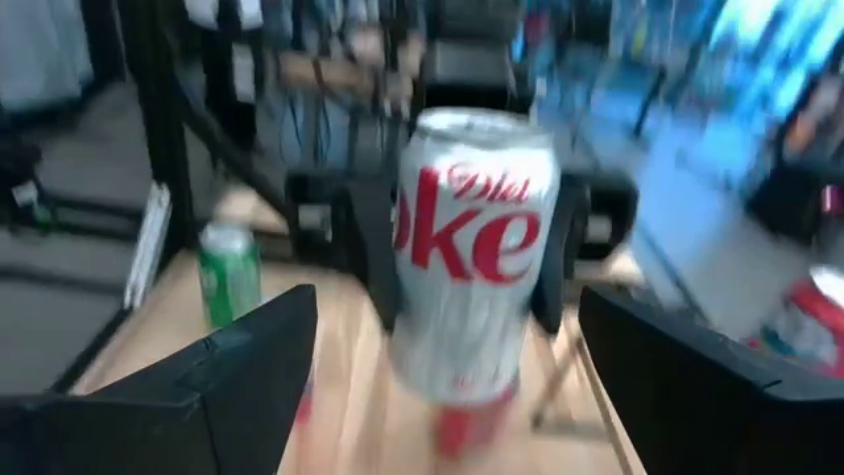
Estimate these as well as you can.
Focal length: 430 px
the on-screen vertical direction for getting the green can at (230, 261) to the silver can at (479, 169) is up
The horizontal direction the silver can at (479, 169) must move in the image to reach the green can at (230, 261) is left.
Pushing the green can at (230, 261) to the silver can at (479, 169) moves it, in depth from the camera, closer
